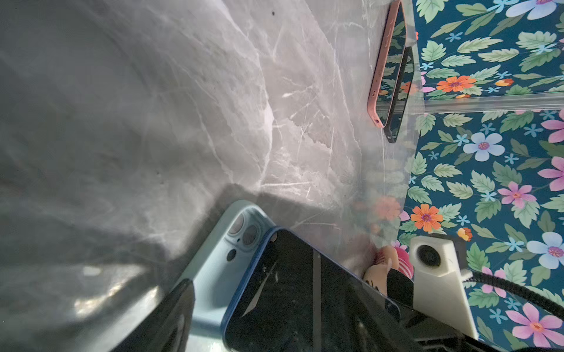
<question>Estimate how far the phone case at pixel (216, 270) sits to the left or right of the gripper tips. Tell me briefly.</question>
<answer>Approximately 2.8 cm left.</answer>
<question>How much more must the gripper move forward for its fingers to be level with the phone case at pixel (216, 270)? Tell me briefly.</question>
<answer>1.2 cm forward.</answer>
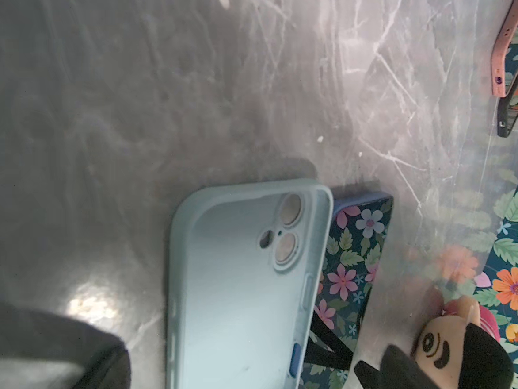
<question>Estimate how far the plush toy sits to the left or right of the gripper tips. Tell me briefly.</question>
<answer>Approximately 23.3 cm right.</answer>
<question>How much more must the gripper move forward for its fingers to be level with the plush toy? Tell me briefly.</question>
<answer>16.3 cm forward.</answer>
